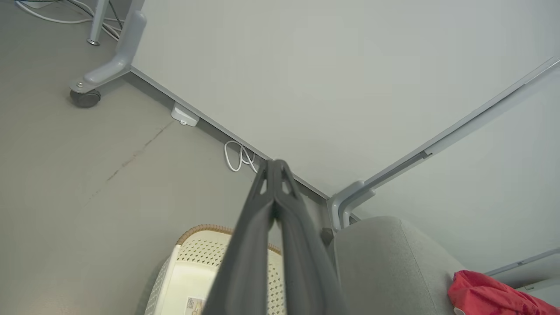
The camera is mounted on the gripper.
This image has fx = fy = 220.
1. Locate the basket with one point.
(192,262)
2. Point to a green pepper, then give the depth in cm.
This photo doesn't show any green pepper.
